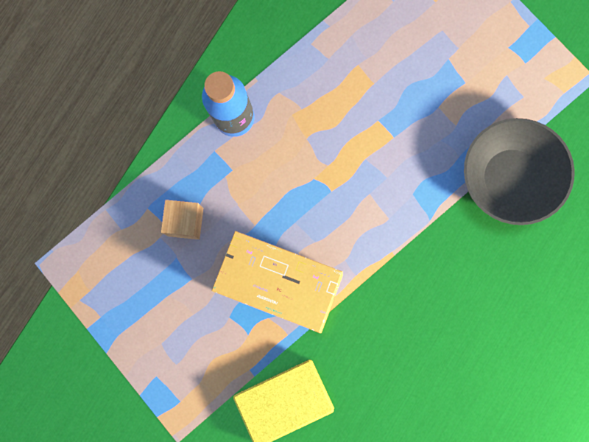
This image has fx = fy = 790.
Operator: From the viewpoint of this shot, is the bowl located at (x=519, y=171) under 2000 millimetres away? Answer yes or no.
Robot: yes
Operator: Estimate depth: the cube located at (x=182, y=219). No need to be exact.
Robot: 881 millimetres
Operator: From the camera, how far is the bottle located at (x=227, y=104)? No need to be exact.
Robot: 832 millimetres
